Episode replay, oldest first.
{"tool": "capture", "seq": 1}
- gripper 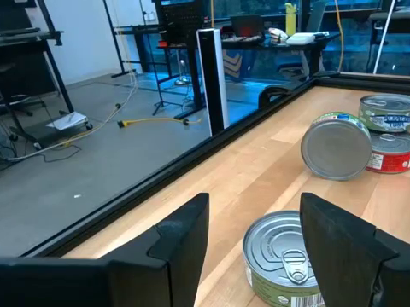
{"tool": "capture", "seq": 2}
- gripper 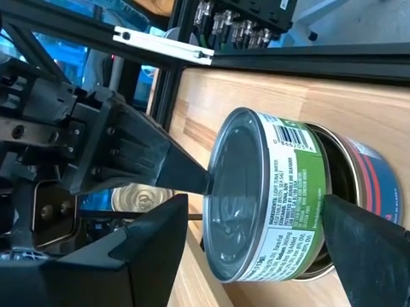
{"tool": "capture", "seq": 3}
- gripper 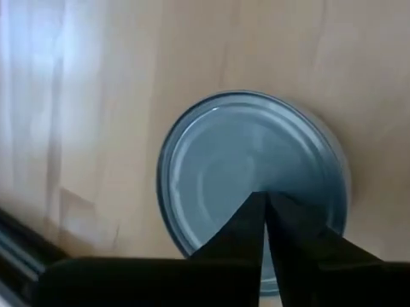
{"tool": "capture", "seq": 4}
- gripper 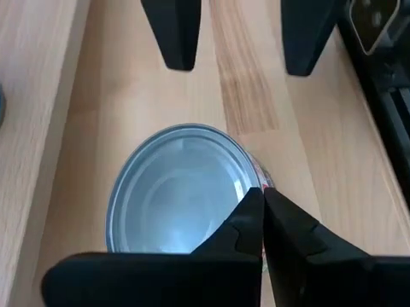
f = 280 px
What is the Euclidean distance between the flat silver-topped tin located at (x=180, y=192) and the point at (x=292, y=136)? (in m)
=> 0.09 m
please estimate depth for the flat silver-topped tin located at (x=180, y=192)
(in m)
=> 0.14 m
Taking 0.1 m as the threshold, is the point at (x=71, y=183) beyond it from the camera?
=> yes
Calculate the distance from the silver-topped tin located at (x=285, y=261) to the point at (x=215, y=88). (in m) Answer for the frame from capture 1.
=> 2.00 m
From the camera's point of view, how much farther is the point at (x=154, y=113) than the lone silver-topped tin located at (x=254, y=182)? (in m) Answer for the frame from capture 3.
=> 0.06 m
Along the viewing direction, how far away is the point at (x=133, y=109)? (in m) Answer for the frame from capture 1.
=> 3.74 m
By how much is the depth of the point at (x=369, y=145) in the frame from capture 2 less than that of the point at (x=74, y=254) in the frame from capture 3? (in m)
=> 0.08 m
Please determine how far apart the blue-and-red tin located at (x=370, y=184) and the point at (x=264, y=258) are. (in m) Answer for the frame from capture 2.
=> 0.06 m
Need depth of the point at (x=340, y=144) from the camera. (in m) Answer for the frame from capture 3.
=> 0.12 m
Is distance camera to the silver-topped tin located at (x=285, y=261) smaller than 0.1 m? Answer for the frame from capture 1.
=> no
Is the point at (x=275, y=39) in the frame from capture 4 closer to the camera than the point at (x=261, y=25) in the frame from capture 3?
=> no
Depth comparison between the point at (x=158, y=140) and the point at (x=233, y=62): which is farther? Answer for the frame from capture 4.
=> the point at (x=233, y=62)
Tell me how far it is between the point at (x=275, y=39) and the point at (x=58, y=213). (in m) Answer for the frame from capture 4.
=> 0.20 m
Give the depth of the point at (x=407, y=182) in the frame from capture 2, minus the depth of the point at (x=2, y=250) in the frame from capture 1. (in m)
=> -1.58 m
